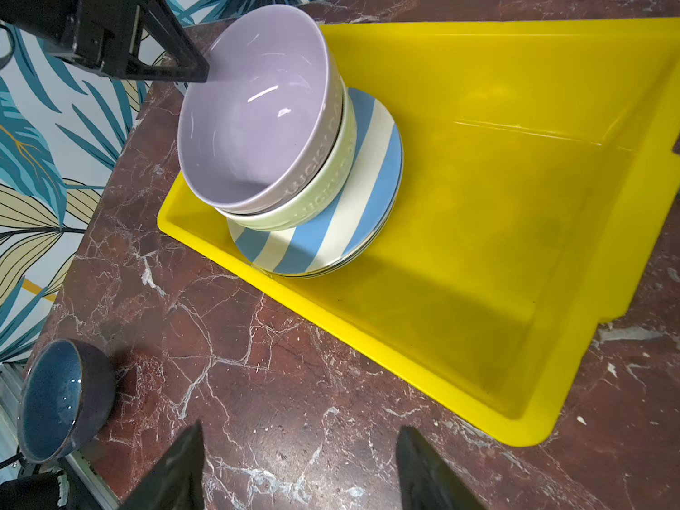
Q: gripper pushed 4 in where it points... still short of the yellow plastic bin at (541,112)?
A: Yep
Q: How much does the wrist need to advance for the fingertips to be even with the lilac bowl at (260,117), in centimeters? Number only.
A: 26.7
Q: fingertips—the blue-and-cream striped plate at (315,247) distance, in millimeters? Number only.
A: 217
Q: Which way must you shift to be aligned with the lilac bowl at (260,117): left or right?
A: left
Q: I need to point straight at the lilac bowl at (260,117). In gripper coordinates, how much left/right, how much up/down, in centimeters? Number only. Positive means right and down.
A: -3.1, -7.3
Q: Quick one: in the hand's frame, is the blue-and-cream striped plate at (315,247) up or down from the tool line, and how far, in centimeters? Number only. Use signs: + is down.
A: 3.3
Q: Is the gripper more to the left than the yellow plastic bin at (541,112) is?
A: Yep
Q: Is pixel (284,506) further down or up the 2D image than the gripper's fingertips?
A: Down
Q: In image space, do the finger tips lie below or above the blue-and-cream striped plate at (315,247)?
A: Below
